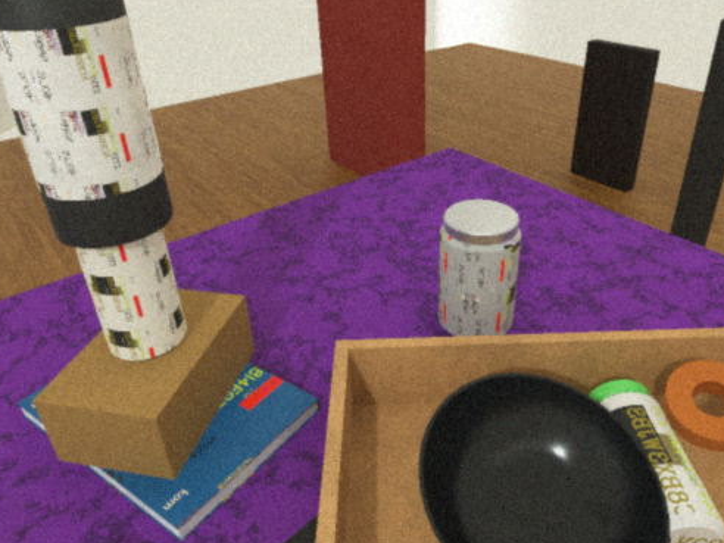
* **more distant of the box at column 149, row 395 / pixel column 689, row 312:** Pixel column 689, row 312
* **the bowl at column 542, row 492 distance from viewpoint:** 452 millimetres
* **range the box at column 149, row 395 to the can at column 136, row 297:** 79 millimetres
